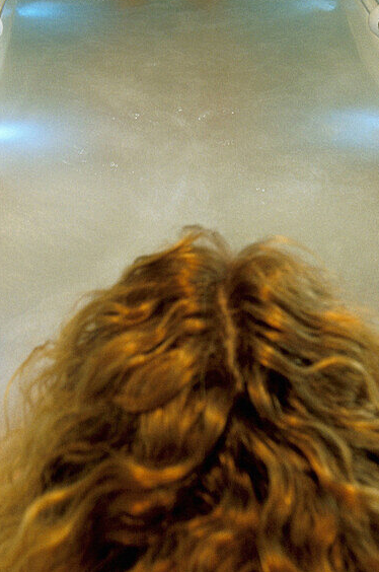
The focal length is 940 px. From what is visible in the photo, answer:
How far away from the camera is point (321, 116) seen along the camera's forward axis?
5.31 feet

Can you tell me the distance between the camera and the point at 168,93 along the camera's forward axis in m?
1.71

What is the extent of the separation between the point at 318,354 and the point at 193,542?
0.45 feet

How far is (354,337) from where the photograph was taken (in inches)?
23.7

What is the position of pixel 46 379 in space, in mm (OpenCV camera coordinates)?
(-105, 69, 684)

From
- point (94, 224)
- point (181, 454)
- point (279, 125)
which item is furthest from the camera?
point (279, 125)

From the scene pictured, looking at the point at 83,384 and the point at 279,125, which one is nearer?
the point at 83,384

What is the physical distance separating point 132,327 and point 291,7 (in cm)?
156

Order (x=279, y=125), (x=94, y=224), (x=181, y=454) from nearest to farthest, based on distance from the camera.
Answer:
(x=181, y=454), (x=94, y=224), (x=279, y=125)

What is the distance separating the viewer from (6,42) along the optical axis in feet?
5.95

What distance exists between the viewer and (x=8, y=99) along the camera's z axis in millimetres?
1661

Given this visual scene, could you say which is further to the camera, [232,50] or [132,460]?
[232,50]

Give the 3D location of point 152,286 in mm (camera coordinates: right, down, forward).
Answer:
(-24, 0, 610)

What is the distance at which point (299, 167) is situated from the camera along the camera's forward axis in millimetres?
1485

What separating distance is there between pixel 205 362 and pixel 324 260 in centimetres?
76

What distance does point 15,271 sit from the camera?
1.26m

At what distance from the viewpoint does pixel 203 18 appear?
200 centimetres

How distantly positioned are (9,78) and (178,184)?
0.48m

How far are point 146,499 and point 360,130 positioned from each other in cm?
115

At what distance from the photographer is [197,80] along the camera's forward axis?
1.75m

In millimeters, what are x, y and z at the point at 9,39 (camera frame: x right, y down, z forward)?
(-355, -488, 1839)

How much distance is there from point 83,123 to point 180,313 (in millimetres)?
1092

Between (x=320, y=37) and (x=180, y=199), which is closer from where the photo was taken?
(x=180, y=199)
